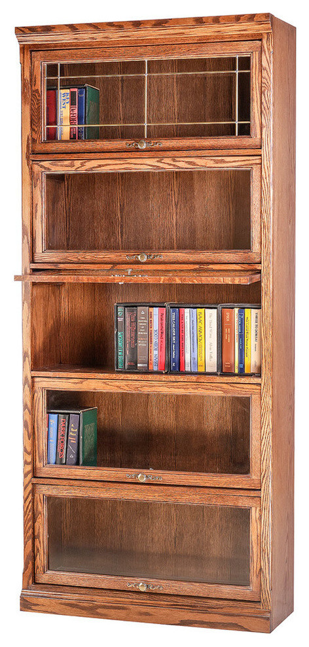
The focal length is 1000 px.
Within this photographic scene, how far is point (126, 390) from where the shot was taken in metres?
3.92

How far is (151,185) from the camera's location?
4164 mm

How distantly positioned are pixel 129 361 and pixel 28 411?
1.50 feet

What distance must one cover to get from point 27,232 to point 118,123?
1.98 ft

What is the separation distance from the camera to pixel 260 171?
3744 millimetres

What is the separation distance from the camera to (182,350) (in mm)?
3953

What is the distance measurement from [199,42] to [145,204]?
726mm

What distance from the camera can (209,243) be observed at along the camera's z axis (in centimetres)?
404

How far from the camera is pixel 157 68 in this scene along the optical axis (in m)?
3.95

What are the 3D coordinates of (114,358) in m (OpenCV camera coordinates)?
(-0.17, 0.15, 4.20)

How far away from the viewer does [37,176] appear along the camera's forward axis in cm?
401

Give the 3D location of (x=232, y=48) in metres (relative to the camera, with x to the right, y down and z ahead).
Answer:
(0.29, -1.03, 3.76)

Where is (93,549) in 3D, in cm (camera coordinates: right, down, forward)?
(-25, 94, 415)

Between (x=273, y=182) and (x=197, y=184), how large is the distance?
429mm

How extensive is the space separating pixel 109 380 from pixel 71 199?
2.68 ft

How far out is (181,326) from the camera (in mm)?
3959

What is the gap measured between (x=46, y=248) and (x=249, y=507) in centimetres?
130

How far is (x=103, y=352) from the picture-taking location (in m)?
4.32
